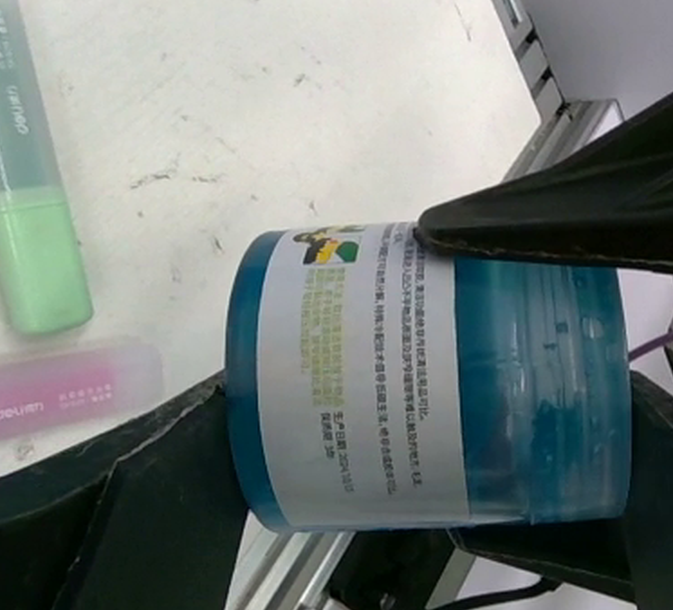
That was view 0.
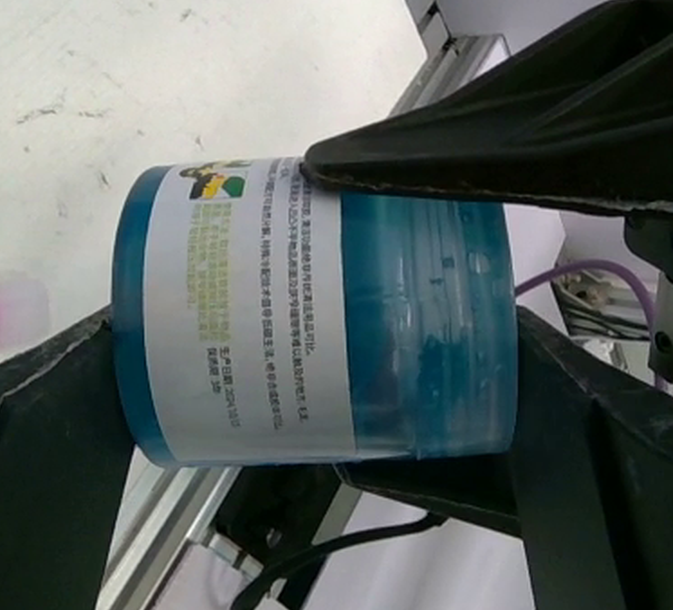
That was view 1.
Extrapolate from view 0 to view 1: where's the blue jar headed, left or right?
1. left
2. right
1
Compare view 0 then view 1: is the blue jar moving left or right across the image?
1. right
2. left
2
